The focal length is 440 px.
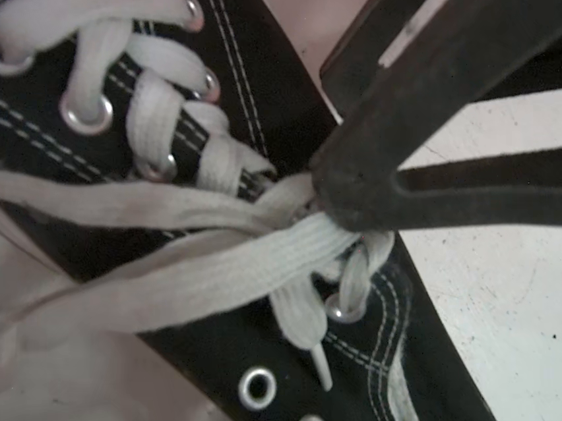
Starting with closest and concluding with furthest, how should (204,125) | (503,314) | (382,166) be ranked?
(382,166), (204,125), (503,314)

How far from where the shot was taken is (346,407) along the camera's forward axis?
0.375ft

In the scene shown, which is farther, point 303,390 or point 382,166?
point 303,390

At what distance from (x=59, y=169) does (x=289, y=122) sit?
0.179ft

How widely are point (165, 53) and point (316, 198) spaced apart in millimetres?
45

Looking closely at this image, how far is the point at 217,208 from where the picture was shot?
0.10 metres

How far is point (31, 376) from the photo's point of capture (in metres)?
0.12

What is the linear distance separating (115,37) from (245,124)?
0.03 metres

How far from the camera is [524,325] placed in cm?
17.7

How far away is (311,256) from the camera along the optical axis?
0.10 metres

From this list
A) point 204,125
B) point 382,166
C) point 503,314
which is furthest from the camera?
point 503,314

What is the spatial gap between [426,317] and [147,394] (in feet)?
0.27

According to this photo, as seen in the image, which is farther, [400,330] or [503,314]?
[503,314]

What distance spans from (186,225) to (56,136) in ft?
0.10

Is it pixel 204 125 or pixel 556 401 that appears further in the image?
pixel 556 401

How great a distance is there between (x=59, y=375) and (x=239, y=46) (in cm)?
9.0

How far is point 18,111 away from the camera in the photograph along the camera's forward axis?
3.69 inches

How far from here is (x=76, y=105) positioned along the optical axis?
0.317ft

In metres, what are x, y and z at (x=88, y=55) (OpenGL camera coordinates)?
(-0.038, 0.029, -0.096)

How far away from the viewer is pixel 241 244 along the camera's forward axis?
92 millimetres

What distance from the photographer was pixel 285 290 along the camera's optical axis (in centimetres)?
9.8

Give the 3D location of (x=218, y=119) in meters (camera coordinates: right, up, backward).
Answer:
(-0.014, 0.020, -0.109)

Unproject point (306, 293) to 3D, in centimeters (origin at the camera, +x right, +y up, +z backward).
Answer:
(0.6, -1.8, -10.1)
